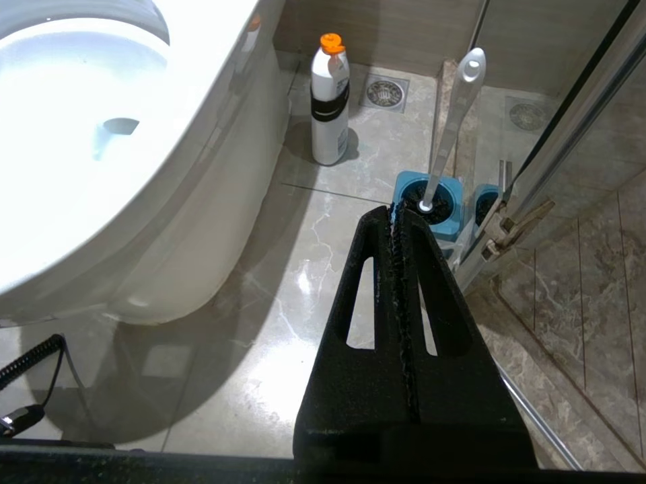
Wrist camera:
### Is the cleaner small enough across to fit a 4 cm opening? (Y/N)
N

